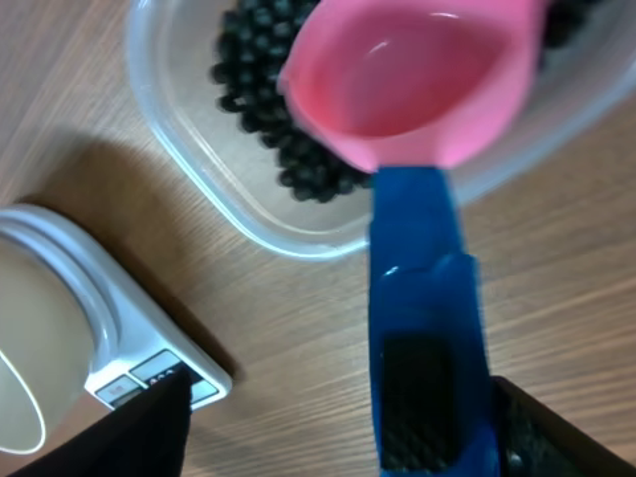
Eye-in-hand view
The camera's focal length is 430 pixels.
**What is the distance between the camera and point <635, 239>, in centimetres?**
Point <635, 239> appears at a camera distance of 18.7 centimetres.

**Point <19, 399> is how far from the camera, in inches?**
From the viewpoint of this photo, point <19, 399> is 13.7 inches away.

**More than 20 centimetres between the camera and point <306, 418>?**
Yep.

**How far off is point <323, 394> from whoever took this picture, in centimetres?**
The range from the camera to point <323, 394> is 32.0 centimetres.

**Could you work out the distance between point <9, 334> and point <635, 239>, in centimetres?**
A straight line from point <9, 334> to point <635, 239> would be 32.7 centimetres long.

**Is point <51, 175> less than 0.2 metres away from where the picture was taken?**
Nope.

